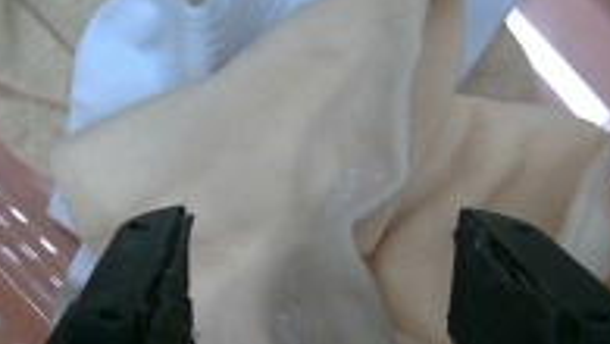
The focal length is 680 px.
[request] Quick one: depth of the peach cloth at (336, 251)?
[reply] 0.131 m.
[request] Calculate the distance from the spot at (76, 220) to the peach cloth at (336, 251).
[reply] 0.056 m.
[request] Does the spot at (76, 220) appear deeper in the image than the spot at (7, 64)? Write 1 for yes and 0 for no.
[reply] 0
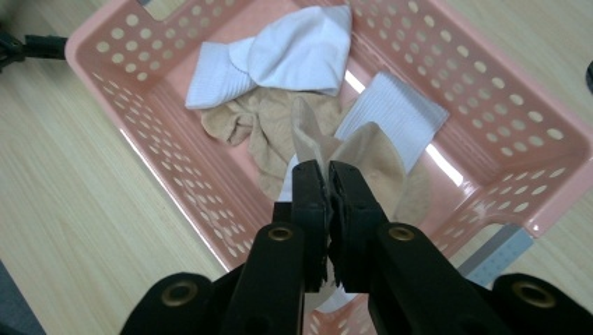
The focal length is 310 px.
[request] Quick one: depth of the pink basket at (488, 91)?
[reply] 0.203 m.
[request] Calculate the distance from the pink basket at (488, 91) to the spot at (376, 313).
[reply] 0.193 m.
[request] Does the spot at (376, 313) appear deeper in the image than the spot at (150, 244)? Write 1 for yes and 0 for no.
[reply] 0
